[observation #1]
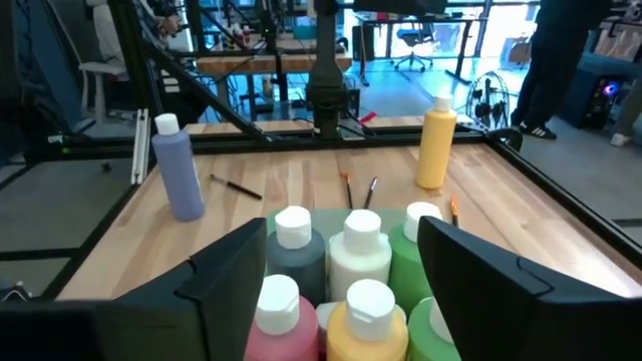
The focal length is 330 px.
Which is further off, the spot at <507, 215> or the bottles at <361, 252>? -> spot at <507, 215>
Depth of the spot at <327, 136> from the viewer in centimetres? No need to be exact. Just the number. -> 72
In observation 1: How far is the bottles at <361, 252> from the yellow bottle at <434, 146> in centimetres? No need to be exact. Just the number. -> 35
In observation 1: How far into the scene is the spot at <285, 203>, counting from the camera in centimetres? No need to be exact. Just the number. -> 55
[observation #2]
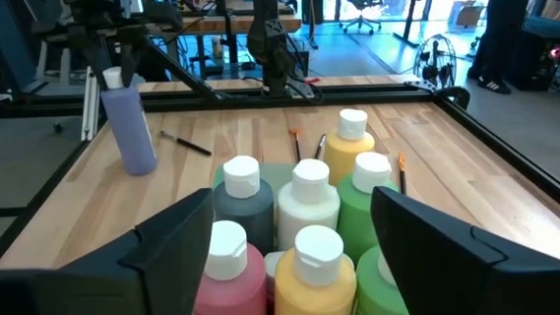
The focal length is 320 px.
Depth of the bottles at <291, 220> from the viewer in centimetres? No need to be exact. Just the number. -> 24
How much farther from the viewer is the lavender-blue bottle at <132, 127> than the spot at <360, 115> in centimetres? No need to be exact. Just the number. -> 13
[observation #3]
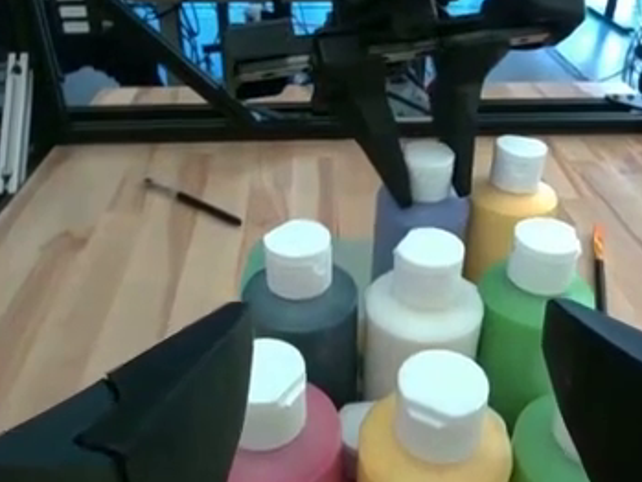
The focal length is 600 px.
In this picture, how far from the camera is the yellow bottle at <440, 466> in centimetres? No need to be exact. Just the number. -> 18
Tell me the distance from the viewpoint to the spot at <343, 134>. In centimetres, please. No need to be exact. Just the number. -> 70
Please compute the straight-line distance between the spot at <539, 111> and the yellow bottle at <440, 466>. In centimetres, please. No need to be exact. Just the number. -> 65
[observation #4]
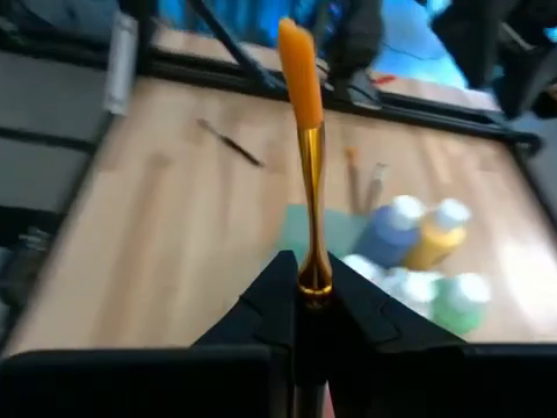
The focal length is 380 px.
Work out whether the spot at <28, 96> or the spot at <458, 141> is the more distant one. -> spot at <28, 96>
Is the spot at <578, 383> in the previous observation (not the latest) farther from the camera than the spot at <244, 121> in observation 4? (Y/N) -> N
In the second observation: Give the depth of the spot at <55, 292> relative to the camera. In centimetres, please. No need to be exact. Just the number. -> 4
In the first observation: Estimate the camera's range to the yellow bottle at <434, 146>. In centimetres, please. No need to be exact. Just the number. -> 54
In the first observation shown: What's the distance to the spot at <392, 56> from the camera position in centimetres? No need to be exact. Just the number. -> 482
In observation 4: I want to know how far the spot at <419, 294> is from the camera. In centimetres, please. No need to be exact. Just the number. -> 29
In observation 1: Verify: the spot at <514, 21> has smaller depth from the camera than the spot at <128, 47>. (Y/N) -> N
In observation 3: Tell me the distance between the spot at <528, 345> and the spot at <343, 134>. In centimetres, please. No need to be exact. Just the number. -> 50
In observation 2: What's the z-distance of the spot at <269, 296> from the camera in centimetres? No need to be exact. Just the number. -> 22
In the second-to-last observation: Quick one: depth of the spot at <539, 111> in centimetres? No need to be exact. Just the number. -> 73
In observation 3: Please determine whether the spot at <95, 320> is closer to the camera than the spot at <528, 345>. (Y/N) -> N
